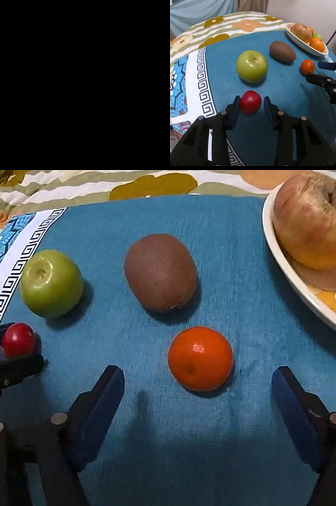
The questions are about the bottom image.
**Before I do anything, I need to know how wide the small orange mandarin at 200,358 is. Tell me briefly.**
The small orange mandarin at 200,358 measures 0.038 meters across.

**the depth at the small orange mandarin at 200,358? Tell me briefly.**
The camera is separated from the small orange mandarin at 200,358 by 0.120 meters.

